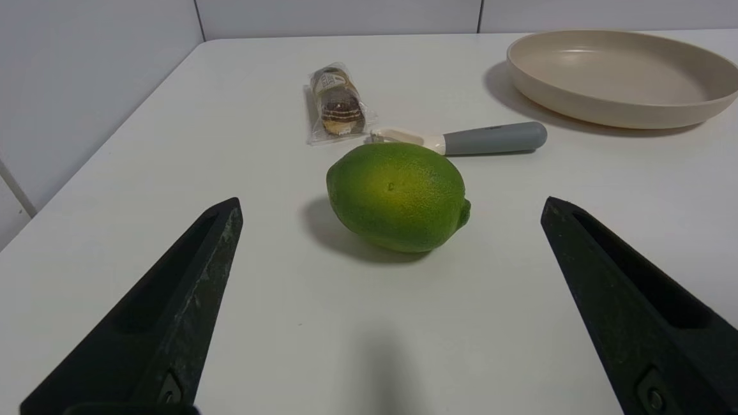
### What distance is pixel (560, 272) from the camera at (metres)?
I'd say 0.246 m.

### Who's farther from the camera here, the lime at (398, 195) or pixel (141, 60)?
I think pixel (141, 60).

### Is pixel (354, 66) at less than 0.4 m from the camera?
No.

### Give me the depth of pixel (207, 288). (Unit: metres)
Somewhere near 0.091 m.

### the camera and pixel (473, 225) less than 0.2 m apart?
No.

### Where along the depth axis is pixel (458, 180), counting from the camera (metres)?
I'd say 0.232 m.

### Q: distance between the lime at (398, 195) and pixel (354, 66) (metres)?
Around 0.335 m, point to point.

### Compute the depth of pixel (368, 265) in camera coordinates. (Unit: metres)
Approximately 0.251 m.

